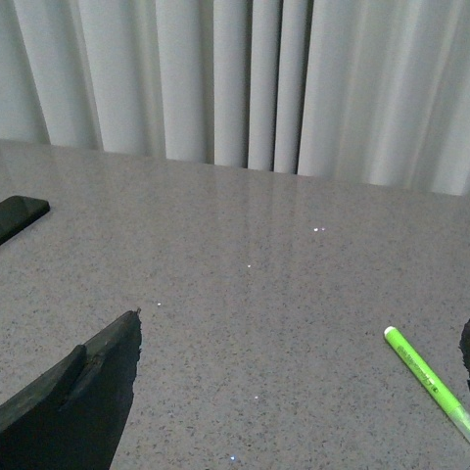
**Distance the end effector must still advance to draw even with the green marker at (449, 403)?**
About 5.5 in.

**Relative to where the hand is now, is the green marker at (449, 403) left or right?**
Right.

